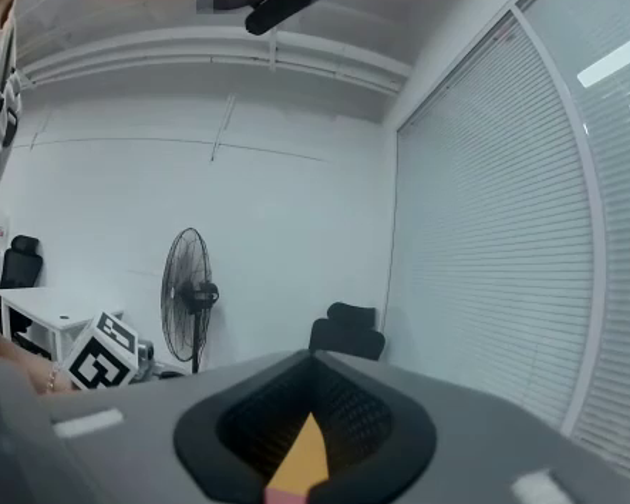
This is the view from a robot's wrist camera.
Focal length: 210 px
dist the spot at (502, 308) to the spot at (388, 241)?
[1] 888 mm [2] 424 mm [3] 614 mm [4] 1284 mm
[1] 888 mm

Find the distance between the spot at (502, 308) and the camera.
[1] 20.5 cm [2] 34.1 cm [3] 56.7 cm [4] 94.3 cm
[3] 56.7 cm

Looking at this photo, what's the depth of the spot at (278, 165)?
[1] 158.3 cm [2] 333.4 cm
[1] 158.3 cm

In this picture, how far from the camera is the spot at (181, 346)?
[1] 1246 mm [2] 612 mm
[1] 1246 mm

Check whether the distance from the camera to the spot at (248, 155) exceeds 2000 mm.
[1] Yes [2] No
[2] No

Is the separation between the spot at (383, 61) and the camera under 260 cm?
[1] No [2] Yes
[2] Yes

